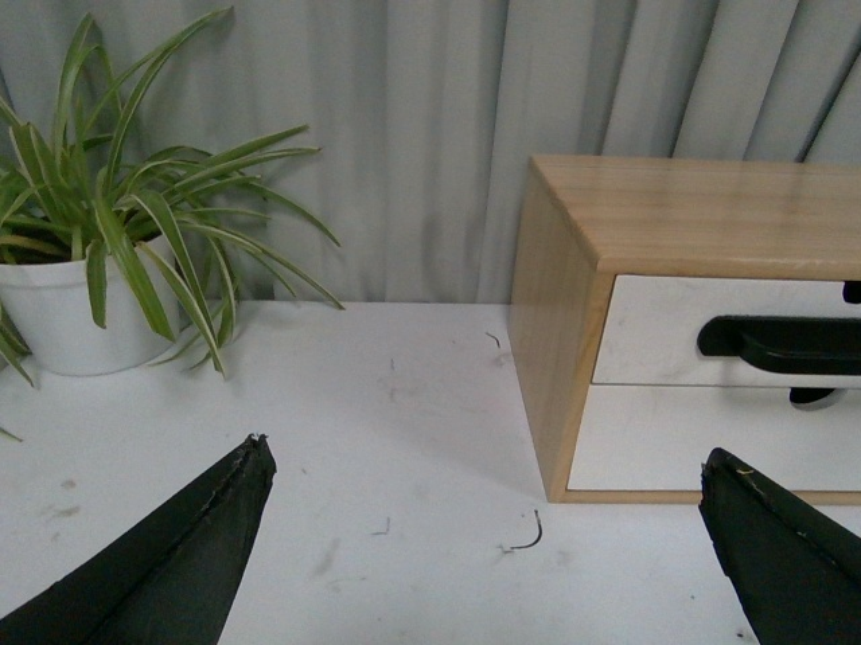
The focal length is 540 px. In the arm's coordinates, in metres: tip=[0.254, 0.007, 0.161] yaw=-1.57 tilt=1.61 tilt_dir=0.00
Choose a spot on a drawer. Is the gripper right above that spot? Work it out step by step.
Drawer: at (646, 329)
Going straight down, the gripper lands: below the picture
Gap right in the picture ≈ 0.131 m
Gap up in the picture ≈ 0.216 m
Picture right, in the arm's axes = (cos(yaw), sin(yaw)) = (cos(-1.57), sin(-1.57)) = (0.001, -1.000)
Picture up, in the arm's axes = (-sin(yaw), cos(yaw)) = (1.000, 0.001)
Move = gap right × picture right + gap up × picture up = 0.131 × (0.001, -1.000) + 0.216 × (1.000, 0.001) = (0.216, -0.131) m
New position = tip + move = (0.254, 0.007) + (0.216, -0.131) = (0.470, -0.124) m
Distance to move = √(0.216² + (-0.131)²) = 0.253 m
Lined up (within 0.02 m)? 0.253 ≥ 0.02, so no
